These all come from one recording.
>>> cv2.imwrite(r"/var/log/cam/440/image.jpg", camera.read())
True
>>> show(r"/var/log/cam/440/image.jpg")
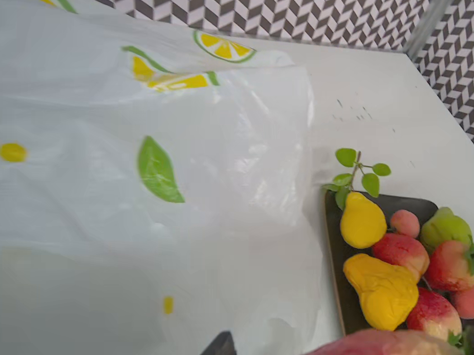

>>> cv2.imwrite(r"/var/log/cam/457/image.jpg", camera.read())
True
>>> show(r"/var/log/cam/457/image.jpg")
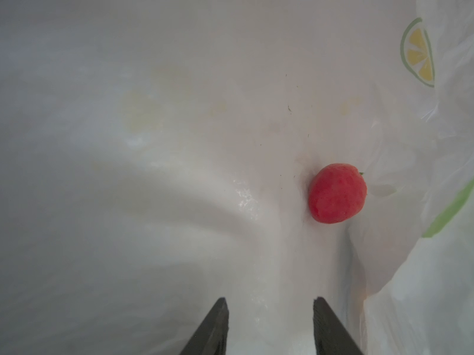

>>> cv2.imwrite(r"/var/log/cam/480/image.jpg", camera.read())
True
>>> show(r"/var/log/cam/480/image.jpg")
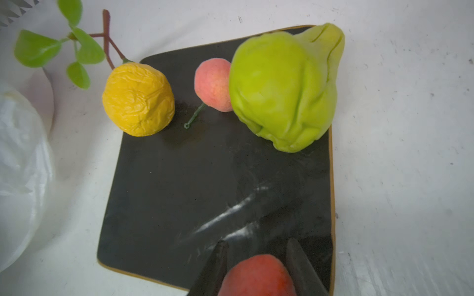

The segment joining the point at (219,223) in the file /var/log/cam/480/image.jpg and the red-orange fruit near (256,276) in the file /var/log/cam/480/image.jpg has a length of 56 millimetres.
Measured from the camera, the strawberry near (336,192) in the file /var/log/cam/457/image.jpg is 180 millimetres away.
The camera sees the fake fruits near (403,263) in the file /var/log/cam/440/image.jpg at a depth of 314 millimetres.
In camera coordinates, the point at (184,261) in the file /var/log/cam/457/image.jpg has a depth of 99 millimetres.
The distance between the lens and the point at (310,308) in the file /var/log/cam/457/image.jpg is 169 millimetres.
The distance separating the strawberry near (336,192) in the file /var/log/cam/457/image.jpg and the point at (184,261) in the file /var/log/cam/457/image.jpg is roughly 148 millimetres.
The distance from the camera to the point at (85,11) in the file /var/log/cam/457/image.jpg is 90 millimetres.
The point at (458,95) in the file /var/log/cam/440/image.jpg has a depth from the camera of 629 millimetres.
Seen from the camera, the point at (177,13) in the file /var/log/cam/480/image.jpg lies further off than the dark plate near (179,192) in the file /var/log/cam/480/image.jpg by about 71 millimetres.
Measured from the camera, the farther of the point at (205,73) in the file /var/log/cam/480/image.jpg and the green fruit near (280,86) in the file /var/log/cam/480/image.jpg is the point at (205,73) in the file /var/log/cam/480/image.jpg.
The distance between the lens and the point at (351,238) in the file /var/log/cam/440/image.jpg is 344 millimetres.
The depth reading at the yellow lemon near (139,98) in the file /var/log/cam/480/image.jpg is 132 millimetres.
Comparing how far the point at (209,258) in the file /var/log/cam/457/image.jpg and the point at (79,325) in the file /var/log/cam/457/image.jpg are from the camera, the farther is the point at (209,258) in the file /var/log/cam/457/image.jpg.
